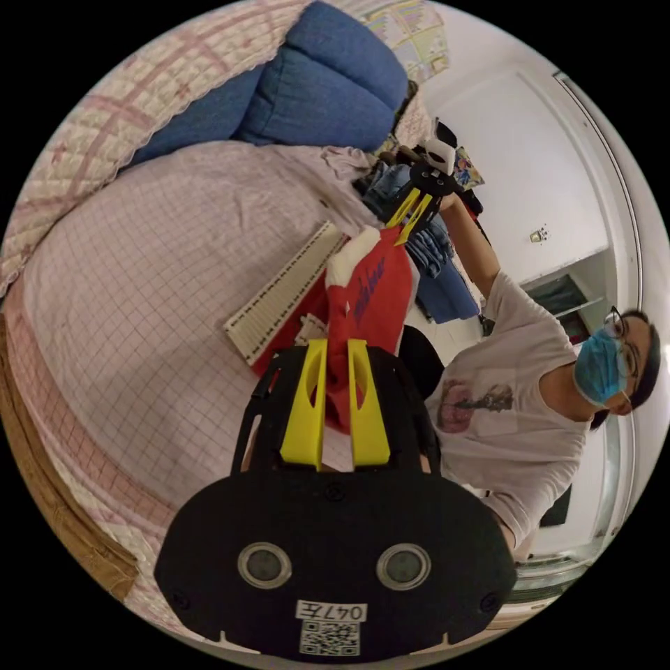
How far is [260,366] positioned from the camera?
29.7 cm
